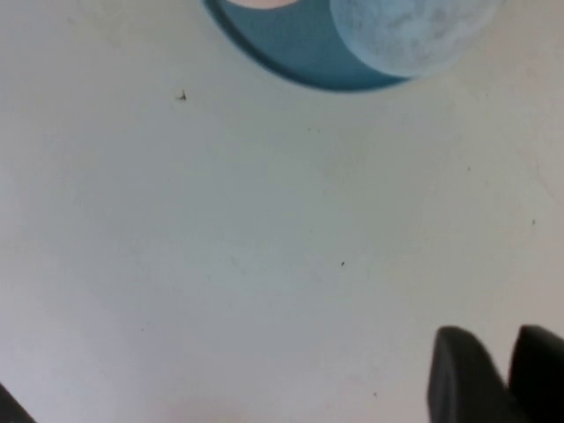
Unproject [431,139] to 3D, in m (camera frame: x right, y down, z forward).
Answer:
(0.090, -0.045, 0.307)

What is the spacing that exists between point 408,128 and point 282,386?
0.168 m

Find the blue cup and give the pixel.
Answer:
[410, 33]

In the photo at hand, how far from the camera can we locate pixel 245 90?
0.293m

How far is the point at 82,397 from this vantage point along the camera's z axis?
0.316 metres

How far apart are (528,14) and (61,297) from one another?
11.91 inches

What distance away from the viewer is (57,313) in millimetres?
307

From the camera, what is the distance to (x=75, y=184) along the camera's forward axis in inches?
11.57

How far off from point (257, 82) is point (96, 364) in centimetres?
18.8

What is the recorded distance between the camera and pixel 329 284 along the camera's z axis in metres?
0.318

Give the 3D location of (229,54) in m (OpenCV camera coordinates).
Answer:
(-0.024, -0.089, 0.290)

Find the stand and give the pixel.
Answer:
(291, 53)

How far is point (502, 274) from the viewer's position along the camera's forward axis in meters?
0.319

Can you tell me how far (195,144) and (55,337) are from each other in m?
0.138

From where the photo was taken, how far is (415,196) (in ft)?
1.024

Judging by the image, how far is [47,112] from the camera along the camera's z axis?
0.286 metres
